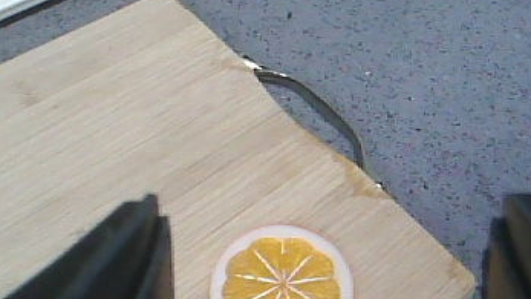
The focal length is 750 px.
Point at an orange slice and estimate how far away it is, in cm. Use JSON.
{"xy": [283, 279], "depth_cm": 31.1}
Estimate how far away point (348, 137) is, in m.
0.39
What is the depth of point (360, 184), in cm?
34.8
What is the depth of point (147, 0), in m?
0.43
